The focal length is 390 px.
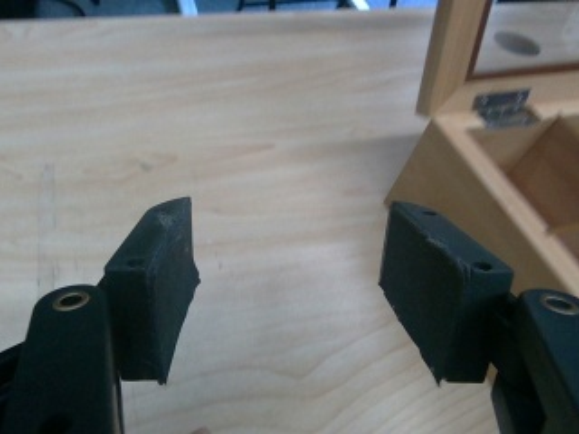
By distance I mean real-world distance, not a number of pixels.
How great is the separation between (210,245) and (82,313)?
0.172 metres

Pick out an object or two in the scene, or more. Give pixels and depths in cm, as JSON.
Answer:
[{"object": "hinge", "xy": [505, 107], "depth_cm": 23.2}]

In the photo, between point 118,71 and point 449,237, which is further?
point 118,71

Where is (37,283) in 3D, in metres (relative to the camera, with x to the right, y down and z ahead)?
(-0.136, 0.036, 0.199)

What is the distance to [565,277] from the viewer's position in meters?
0.166

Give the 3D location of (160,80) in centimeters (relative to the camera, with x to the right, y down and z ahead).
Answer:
(-10.7, -11.3, 31.6)

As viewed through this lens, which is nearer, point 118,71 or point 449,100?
point 449,100

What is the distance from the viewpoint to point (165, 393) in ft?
0.592

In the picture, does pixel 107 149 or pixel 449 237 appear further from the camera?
pixel 107 149

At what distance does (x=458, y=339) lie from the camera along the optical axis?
0.079 m

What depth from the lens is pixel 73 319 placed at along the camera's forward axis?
60 mm

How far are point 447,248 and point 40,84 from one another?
1.081 ft

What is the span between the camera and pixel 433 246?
0.085 m

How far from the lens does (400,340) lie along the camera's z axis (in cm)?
21.7

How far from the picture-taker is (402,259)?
3.80 inches

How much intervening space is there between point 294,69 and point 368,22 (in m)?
0.133

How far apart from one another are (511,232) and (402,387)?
3.61 inches

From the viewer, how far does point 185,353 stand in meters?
0.193
